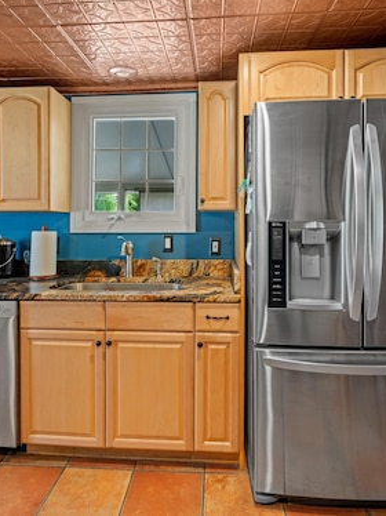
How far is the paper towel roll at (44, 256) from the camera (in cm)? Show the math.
Edge pixels: (44, 227), (42, 278)
Physical span ≈ 33.9 cm
Span in the image = sqrt((44 - 42)^2 + (278 - 227)^2) = 51 px
Focal length ≈ 420 px
Distance from the camera = focal length * physical span / span in the image = 420 * 33.9 / 51 = 279.2 cm
